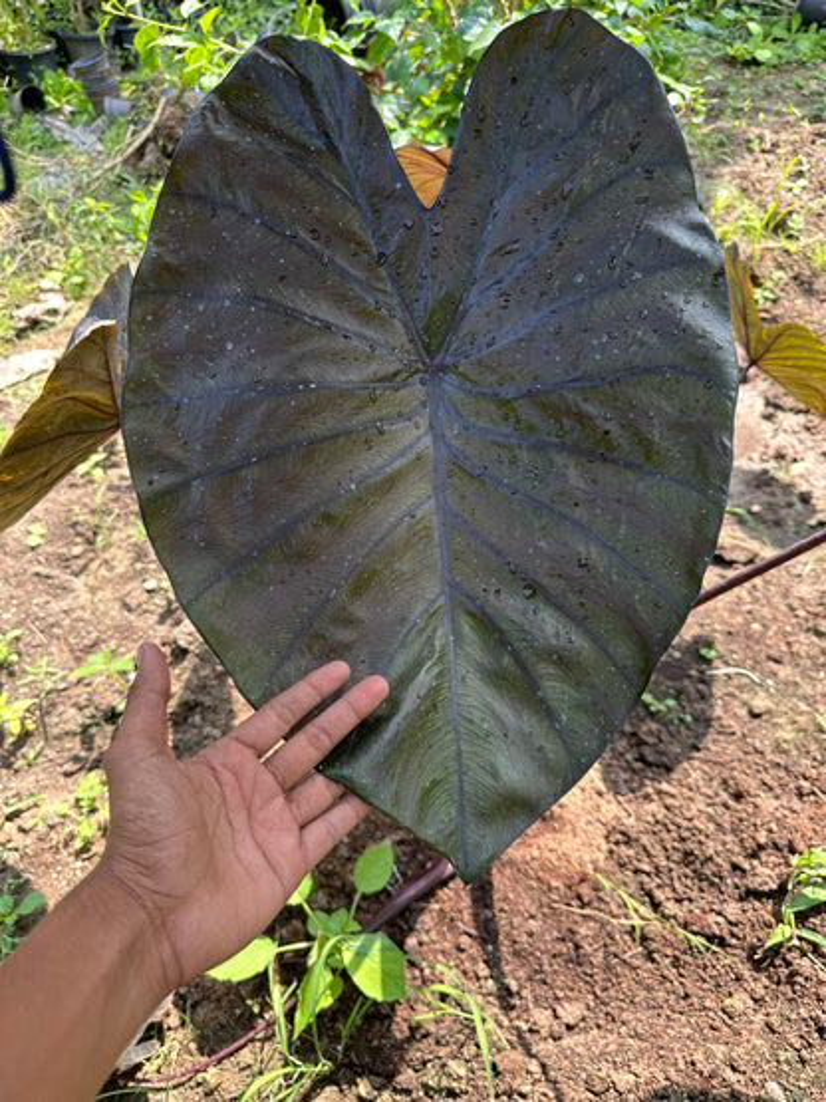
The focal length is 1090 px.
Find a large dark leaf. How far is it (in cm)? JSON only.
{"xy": [441, 412], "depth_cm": 72.7}
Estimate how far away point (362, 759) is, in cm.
67.9
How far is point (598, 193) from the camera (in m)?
0.691
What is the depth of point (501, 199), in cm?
71.2
